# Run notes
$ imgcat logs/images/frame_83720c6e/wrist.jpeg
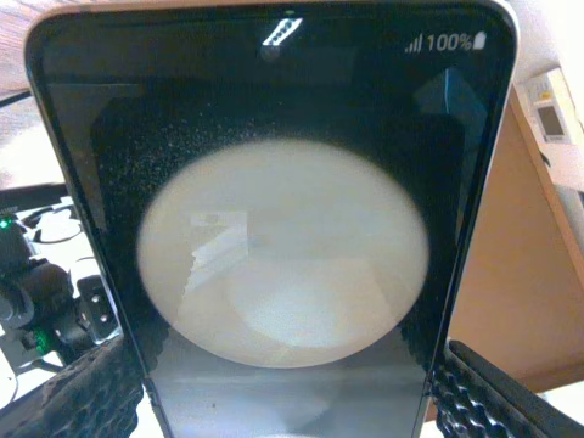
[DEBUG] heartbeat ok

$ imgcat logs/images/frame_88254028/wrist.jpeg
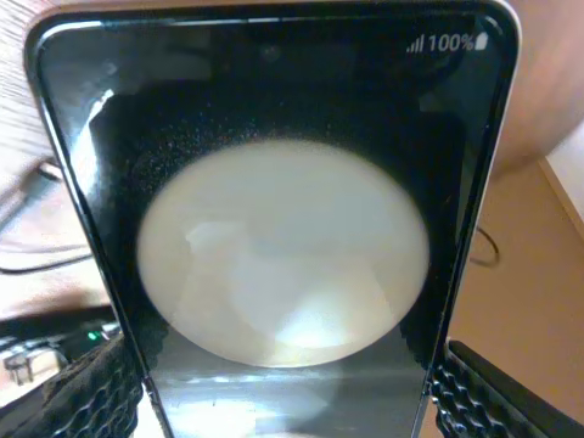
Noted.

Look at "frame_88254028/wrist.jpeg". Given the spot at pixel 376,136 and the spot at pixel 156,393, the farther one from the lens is the spot at pixel 156,393.
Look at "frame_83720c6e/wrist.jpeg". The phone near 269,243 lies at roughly 3 in from the camera.
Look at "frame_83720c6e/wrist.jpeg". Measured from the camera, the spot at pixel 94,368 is 3 in away.
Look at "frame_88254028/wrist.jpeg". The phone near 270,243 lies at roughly 3 in from the camera.
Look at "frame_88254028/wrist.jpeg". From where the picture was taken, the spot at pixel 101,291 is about 19 in away.
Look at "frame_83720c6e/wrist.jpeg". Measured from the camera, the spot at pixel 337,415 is 4 in away.
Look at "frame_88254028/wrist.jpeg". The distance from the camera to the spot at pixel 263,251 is 3 in.
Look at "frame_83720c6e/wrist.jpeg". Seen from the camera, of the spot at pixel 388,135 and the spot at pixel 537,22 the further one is the spot at pixel 537,22.
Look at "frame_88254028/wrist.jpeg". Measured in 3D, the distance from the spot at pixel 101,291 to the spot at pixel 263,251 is 18 in.
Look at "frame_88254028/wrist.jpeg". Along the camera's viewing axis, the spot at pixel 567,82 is 15 in out.
